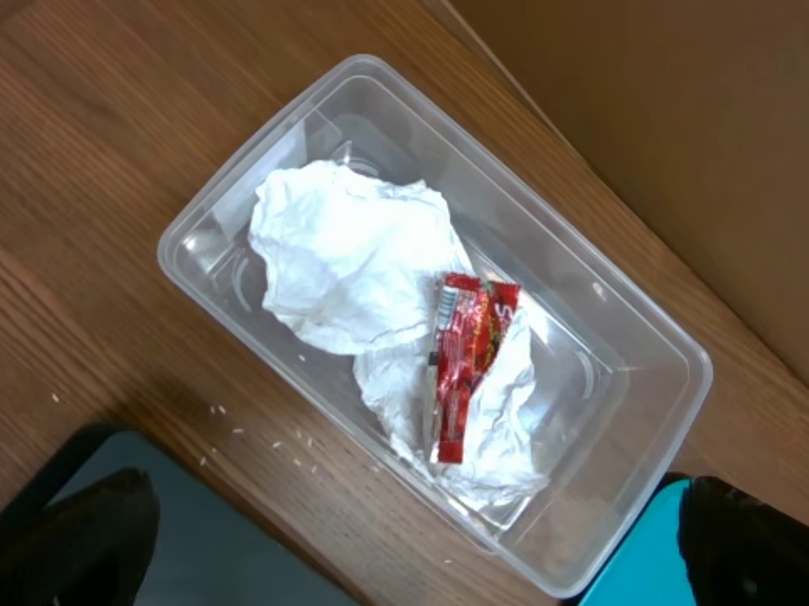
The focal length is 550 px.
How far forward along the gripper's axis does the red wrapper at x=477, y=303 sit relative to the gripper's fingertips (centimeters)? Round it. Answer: Roughly 29 centimeters.
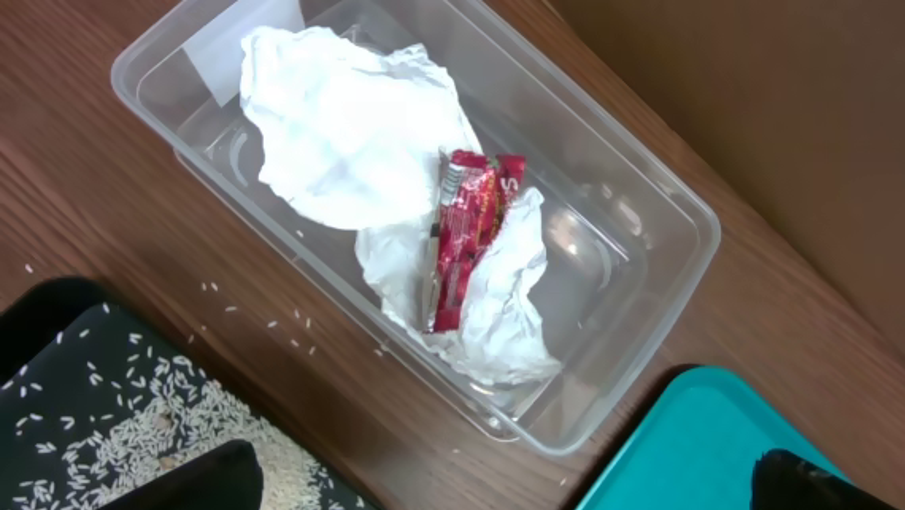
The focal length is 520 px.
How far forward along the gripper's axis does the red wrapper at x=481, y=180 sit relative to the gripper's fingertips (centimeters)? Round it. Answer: Roughly 29 centimeters.
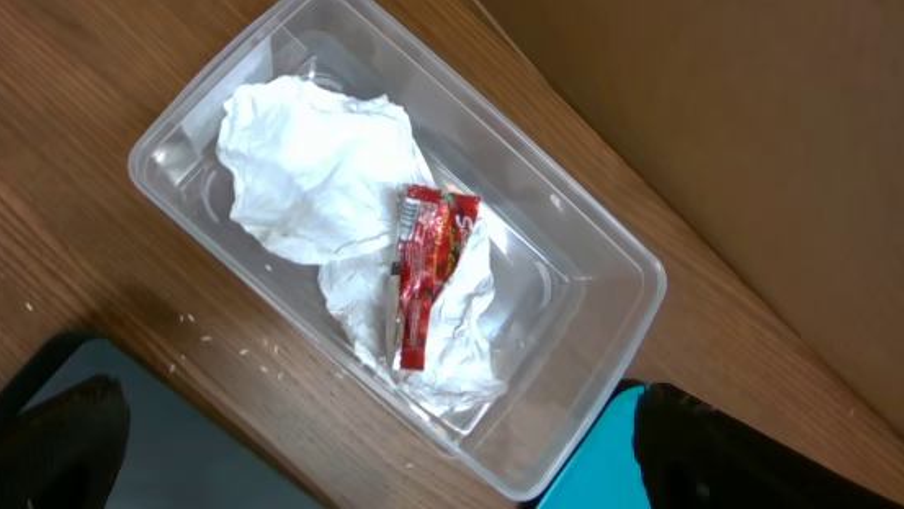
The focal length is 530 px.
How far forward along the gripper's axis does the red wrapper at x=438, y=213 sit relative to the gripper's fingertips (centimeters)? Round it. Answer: Roughly 29 centimeters.
